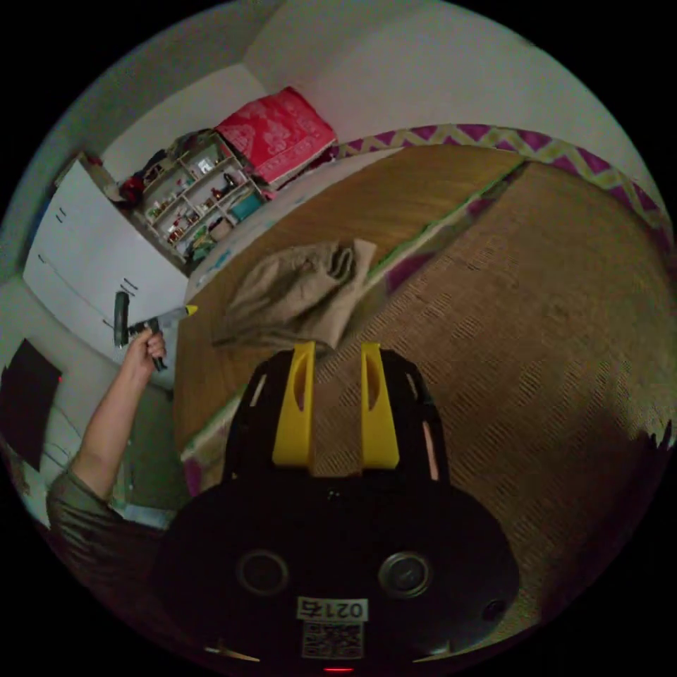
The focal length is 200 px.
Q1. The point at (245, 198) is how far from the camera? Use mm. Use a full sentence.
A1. The depth of the point at (245, 198) is 1850 mm.

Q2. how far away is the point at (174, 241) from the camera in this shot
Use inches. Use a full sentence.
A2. The distance from the camera to the point at (174, 241) is 69.7 in.

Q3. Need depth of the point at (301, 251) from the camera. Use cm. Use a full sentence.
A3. The point at (301, 251) is at a depth of 54.3 cm.

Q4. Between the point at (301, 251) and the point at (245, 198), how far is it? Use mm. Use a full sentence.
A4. As the crow flies, the point at (245, 198) to the point at (301, 251) is 2210 mm.

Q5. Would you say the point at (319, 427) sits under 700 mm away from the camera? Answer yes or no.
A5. Yes.

